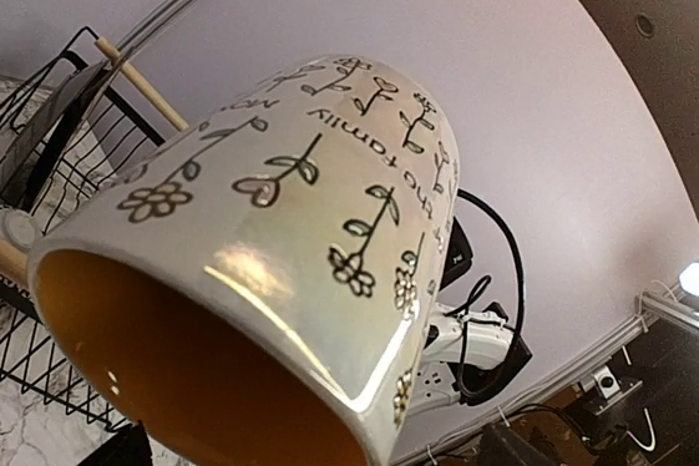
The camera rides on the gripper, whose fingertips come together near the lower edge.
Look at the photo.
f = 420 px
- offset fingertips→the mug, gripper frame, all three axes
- Left 1.0 centimeters; up 5.7 centimeters; back 1.6 centimeters.
